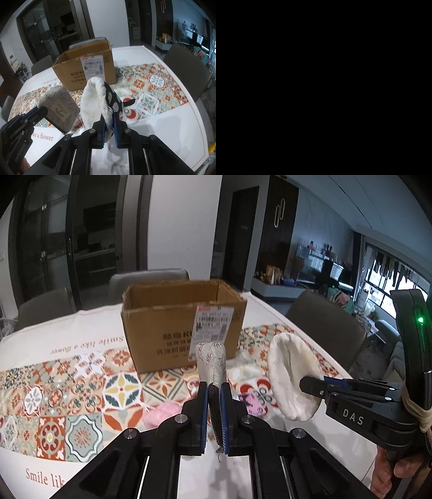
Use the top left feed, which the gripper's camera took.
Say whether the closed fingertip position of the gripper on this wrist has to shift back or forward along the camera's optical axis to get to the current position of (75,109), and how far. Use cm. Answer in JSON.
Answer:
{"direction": "forward", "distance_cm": 5.9}

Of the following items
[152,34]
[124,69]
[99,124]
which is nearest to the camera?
[99,124]

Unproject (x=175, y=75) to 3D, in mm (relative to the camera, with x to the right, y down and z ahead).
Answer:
(343, -92, 324)

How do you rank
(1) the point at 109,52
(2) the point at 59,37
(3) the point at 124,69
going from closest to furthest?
(1) the point at 109,52 < (3) the point at 124,69 < (2) the point at 59,37

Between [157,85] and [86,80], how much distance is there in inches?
11.71

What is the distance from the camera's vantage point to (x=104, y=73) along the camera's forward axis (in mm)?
299

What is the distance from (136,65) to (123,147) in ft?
1.412

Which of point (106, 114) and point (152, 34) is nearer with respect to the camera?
point (106, 114)

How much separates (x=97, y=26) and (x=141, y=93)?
1328 mm

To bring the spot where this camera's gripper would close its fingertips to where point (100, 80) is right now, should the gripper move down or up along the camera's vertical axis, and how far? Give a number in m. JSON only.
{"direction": "up", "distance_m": 0.055}

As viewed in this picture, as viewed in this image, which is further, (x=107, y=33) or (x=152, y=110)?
(x=107, y=33)

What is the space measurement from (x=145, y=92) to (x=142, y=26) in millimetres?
3436

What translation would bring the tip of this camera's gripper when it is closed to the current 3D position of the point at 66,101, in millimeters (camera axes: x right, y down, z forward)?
(-92, -18, 33)

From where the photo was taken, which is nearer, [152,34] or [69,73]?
[69,73]

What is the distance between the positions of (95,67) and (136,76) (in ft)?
0.639

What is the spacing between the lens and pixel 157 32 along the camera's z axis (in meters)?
1.613

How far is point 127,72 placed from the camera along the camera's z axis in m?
0.389

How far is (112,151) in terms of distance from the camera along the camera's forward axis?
0.192 m

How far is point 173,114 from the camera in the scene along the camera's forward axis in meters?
0.220

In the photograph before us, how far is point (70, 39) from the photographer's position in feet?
8.461

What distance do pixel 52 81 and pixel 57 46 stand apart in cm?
130.4

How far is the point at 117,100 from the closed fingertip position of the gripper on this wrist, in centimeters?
2.9

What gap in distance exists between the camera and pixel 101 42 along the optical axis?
33.1 centimetres

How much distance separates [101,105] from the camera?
0.102 meters

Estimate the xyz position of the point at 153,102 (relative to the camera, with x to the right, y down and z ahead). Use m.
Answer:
(0.156, 0.036, 0.266)

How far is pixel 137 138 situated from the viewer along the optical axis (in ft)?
0.211

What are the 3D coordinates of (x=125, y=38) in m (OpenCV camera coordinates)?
(0.286, -0.955, 1.223)
